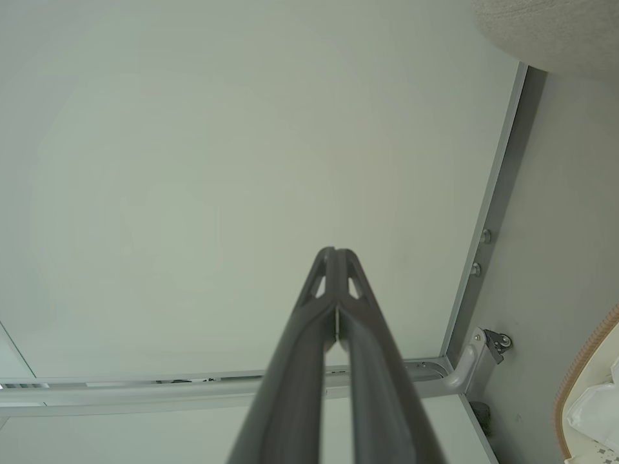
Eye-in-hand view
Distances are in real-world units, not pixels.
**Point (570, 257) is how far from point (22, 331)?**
~124.2 centimeters

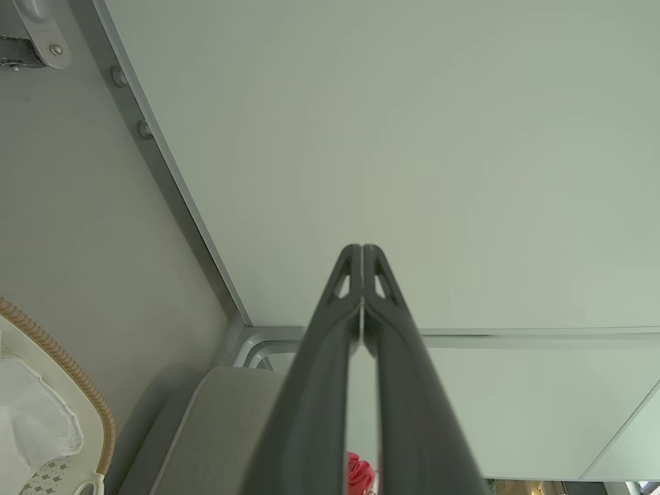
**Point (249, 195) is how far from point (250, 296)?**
~31.7 centimeters

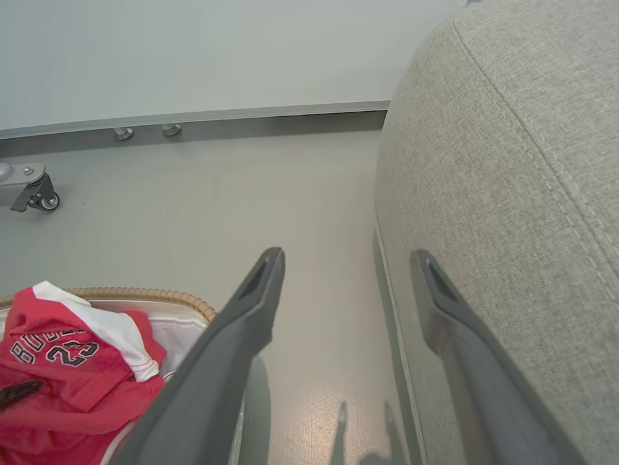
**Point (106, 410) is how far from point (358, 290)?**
~31.7 centimeters

